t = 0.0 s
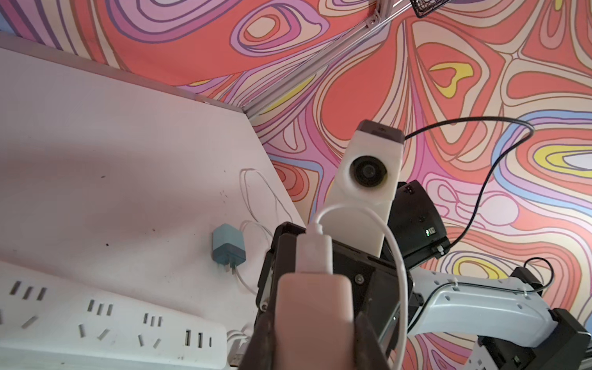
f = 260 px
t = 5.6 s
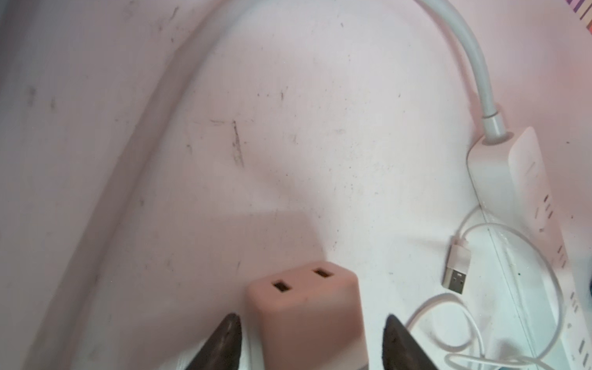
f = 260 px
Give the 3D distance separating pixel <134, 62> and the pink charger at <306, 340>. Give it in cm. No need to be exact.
10 cm
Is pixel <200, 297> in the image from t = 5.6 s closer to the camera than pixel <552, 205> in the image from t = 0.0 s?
yep
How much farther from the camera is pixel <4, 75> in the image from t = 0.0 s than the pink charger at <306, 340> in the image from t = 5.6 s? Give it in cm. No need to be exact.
14 cm
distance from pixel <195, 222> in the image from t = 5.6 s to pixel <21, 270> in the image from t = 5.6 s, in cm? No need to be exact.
5 cm
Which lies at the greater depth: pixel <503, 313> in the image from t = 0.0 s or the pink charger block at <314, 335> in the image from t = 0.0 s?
pixel <503, 313> in the image from t = 0.0 s
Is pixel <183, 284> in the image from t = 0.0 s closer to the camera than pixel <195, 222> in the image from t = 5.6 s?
nope
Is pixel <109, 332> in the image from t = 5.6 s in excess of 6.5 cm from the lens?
yep
